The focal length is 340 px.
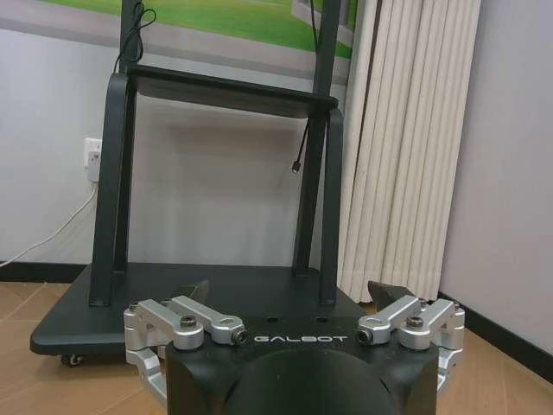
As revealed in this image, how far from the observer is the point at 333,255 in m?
0.846

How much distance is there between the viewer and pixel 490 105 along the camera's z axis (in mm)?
979

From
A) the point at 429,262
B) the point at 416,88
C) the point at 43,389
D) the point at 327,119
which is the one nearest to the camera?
the point at 43,389

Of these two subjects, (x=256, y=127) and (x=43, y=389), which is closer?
(x=43, y=389)

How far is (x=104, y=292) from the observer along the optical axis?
0.707 meters

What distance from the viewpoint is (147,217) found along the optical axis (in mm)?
1024

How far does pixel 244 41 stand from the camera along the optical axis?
3.302ft

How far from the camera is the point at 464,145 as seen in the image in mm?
1067

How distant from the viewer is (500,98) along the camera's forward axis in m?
0.949

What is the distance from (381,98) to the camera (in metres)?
0.966

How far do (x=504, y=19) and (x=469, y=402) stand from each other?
1.005 meters

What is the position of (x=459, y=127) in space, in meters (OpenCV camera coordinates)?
(0.578, -0.256, 1.035)

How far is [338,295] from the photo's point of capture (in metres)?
0.914

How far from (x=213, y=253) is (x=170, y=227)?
15.8cm

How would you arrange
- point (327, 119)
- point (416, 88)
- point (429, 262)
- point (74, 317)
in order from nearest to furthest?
point (74, 317) < point (327, 119) < point (416, 88) < point (429, 262)

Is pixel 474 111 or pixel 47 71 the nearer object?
pixel 47 71

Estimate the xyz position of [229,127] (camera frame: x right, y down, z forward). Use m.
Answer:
(-0.130, -0.253, 1.034)

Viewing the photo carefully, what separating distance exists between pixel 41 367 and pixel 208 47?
88.9 centimetres

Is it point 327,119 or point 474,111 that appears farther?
point 474,111

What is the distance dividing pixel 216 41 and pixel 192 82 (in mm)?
349

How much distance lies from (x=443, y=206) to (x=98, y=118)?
1070mm

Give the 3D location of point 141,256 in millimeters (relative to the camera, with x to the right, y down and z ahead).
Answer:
(-401, 141, 1035)

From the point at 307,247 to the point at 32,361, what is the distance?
2.308 feet
